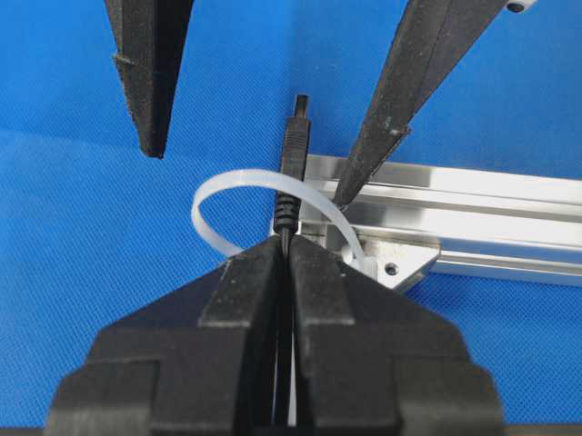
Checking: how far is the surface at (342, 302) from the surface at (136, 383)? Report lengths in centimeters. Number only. 4.0
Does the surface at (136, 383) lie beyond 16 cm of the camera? No
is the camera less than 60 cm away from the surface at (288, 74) Yes
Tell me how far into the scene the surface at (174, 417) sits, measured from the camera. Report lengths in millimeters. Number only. 78
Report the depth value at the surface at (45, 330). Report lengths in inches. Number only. 8.0
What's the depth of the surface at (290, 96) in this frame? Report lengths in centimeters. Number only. 25.3
